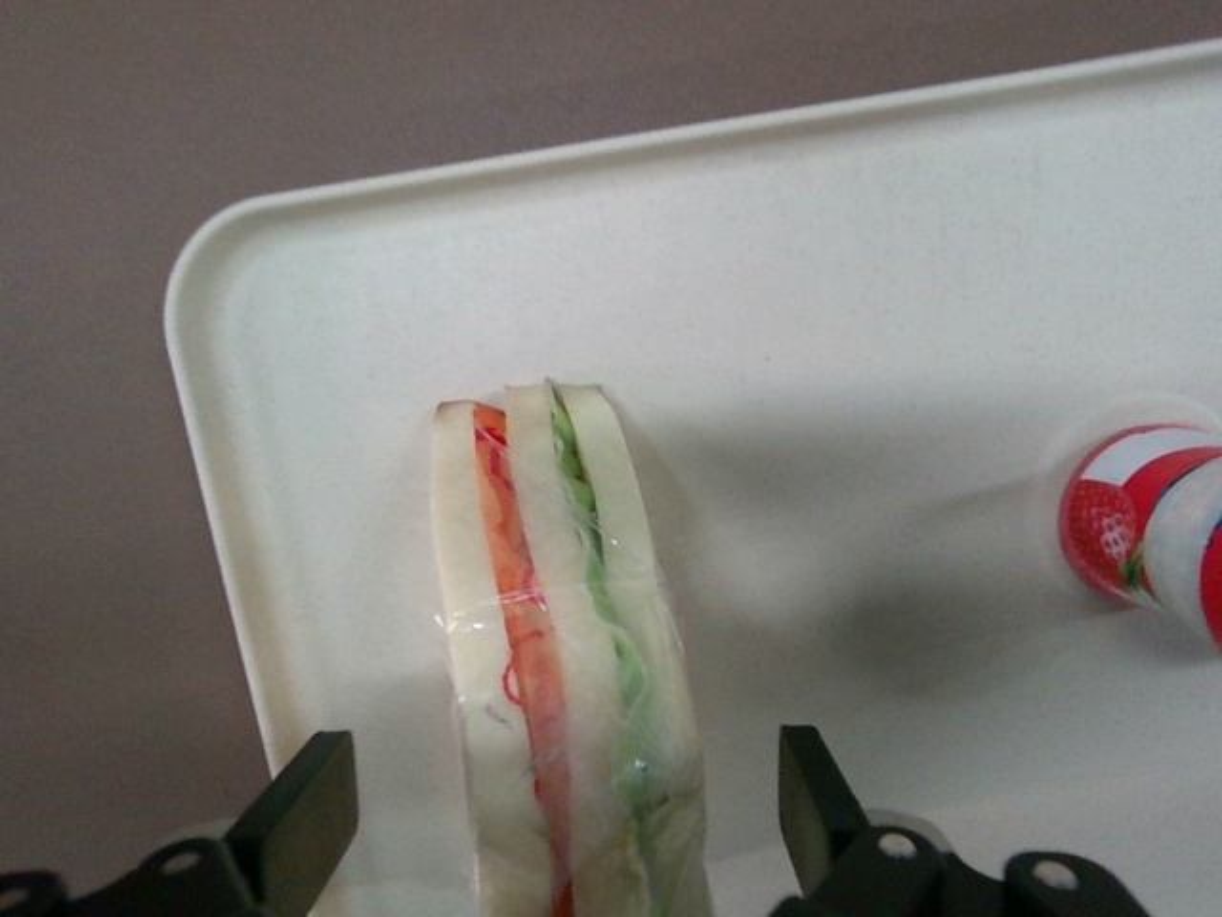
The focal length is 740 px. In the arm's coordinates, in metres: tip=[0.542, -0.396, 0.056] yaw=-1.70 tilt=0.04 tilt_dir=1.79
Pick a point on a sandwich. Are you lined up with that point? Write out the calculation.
Sandwich: at (558, 669)
Going straight down, the gripper lands at: (561, 706)
Offset right in the picture ≈ 0.001 m
Offset up in the picture ≈ 0.015 m
Picture right, in the arm's axes = (cos(yaw), sin(yaw)) = (cos(-1.70), sin(-1.70)) = (-0.129, -0.992)
Picture up, in the arm's axes = (-sin(yaw), cos(yaw)) = (0.992, -0.129)
Move = offset right · picture right + offset up · picture up = 0.001 · (-0.129, -0.992) + 0.015 · (0.992, -0.129) = (0.015, -0.003) m
New position = tip + move = (0.542, -0.396) + (0.015, -0.003) = (0.557, -0.399) m
Length of the move = √(0.015² + (-0.003)²) = 0.015 m
Lined up (within 0.02 m)? 0.015 < 0.02, so yes
